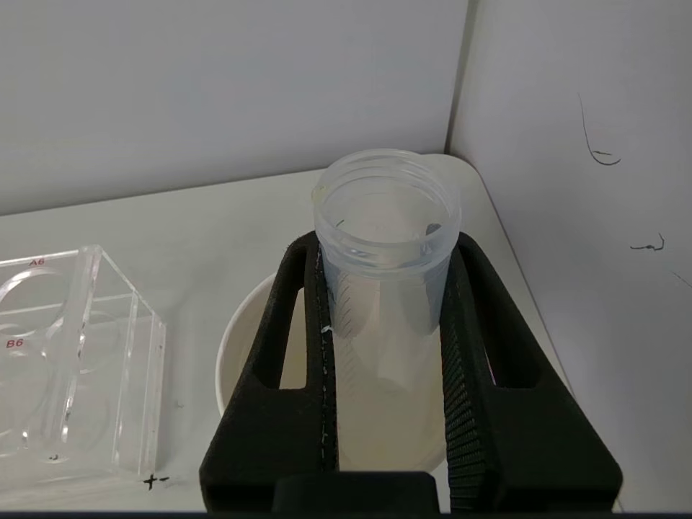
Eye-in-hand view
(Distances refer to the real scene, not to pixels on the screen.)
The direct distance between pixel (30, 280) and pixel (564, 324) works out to 23 centimetres.
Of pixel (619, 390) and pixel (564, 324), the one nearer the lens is pixel (619, 390).
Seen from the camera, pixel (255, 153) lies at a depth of 31 centimetres.
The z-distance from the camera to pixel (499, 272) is 26 centimetres.
